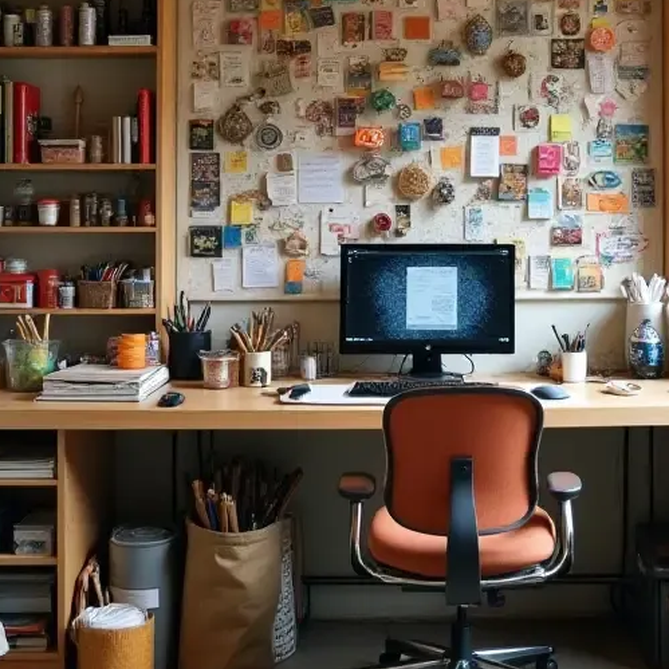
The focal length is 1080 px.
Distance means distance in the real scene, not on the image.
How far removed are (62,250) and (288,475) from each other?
3.84 feet

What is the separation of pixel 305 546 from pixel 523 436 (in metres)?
1.43

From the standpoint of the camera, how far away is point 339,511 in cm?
407

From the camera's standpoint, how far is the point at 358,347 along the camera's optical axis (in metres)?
3.76

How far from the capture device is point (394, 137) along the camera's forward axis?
12.7ft

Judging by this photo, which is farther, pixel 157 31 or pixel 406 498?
pixel 157 31

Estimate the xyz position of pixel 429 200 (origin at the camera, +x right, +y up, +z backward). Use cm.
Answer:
(35, 49, -390)

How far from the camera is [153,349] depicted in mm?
3834

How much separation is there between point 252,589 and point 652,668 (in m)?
1.29

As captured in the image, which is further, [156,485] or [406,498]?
[156,485]

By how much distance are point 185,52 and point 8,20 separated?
0.61m

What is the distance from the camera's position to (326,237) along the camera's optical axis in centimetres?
394

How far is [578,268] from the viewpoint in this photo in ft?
12.8

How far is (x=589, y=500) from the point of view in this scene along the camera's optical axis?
4006mm

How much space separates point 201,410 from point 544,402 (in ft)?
3.43

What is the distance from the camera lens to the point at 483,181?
3885mm

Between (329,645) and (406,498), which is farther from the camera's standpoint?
(329,645)

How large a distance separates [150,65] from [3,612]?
1898mm

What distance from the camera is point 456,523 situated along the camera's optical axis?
9.30ft

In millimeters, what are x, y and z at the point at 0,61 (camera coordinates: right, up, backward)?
(-1216, 1002, -3993)

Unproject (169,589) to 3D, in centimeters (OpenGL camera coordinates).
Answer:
(-51, -80, -362)
